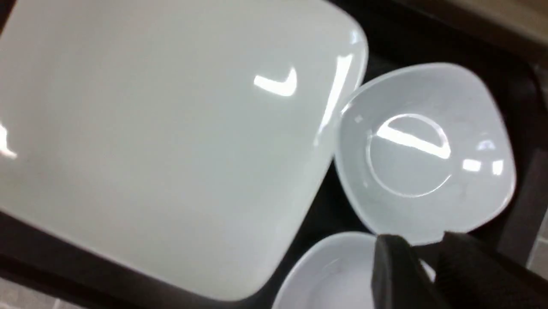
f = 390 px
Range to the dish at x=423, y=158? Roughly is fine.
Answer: 30 cm
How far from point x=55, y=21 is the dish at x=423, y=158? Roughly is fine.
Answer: 29 cm
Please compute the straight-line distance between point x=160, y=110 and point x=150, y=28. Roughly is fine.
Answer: 6 cm
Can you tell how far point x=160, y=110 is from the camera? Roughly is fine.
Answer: 29 cm
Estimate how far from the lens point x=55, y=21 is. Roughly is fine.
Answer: 28 cm
